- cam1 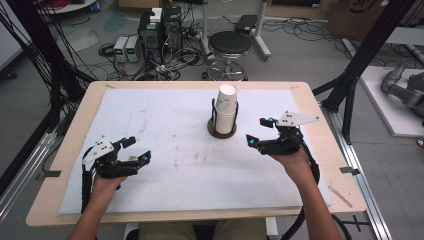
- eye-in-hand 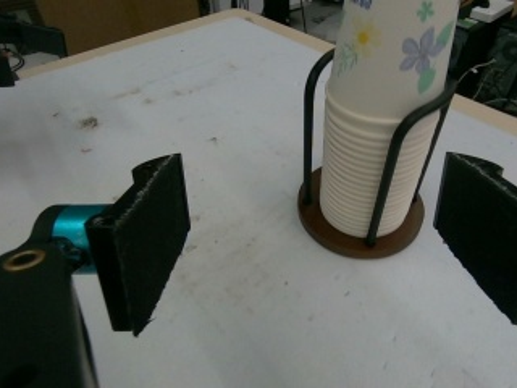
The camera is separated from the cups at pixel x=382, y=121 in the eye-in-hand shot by 19.4 cm.
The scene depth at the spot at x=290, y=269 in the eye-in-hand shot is 26.7 cm.
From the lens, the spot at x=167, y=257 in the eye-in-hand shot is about 9.6 cm away.
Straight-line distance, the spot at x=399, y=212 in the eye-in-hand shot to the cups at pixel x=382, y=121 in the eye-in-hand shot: 9.0 cm.
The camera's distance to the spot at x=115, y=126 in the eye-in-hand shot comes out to 42.1 cm.
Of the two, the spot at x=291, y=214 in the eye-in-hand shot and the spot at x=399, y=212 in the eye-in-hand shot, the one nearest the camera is the spot at x=399, y=212 in the eye-in-hand shot.
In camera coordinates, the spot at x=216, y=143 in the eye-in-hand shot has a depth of 38.6 cm.
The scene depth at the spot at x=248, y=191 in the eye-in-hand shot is 33.0 cm.
